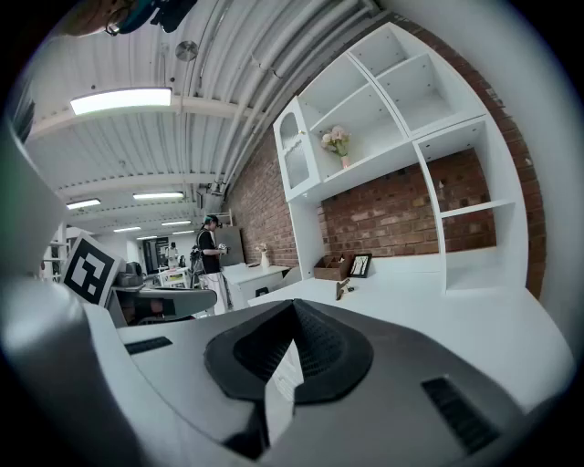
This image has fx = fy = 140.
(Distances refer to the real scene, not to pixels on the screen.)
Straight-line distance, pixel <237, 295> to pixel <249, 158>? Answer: 2.08 m
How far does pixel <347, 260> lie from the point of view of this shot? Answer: 0.75 m
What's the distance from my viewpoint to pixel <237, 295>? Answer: 1.27 m
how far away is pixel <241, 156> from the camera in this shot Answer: 1.98 m
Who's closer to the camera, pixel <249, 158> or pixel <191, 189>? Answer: pixel <249, 158>
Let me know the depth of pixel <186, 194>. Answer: 3.29 m
